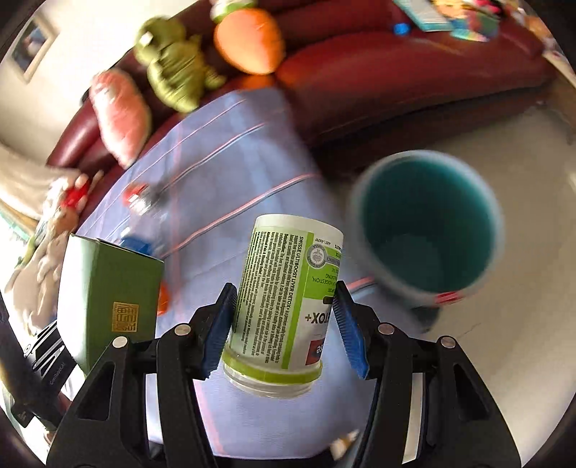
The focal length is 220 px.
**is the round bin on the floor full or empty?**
looks empty

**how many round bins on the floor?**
just one

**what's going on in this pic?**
A black gripper holds a bottle with green contents near a cloth-covered table, with a green object at left, a teal bin on the floor and plush toys on a dark red sofa behind.

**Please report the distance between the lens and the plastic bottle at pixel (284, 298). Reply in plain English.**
About 9.1 cm from the camera.

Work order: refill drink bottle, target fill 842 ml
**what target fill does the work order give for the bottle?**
842 ml

